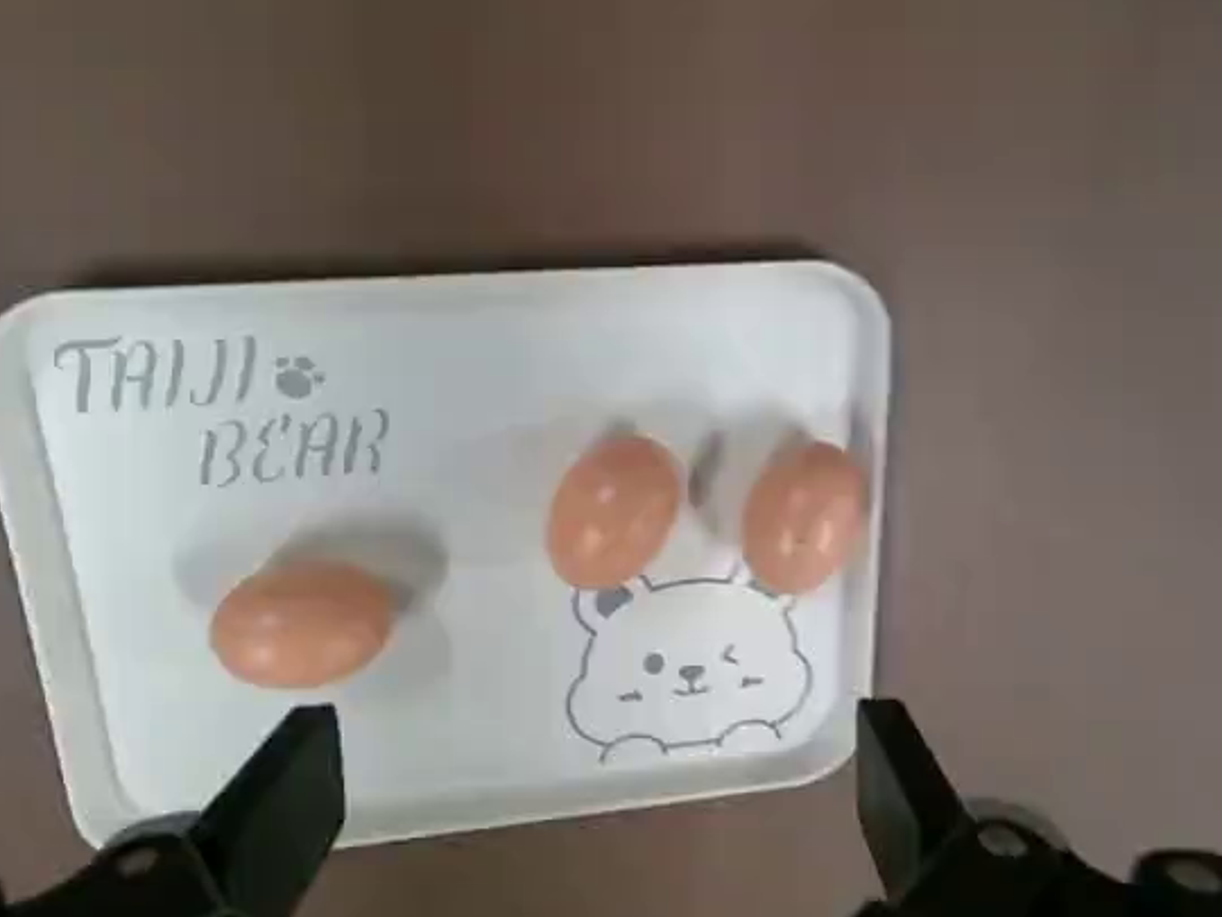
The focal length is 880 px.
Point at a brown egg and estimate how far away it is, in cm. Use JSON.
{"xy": [302, 621], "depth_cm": 29.8}
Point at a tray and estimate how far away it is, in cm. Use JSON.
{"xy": [408, 417], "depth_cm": 31.2}
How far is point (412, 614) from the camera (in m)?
0.333
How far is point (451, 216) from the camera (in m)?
0.297
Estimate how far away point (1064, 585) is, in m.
0.382
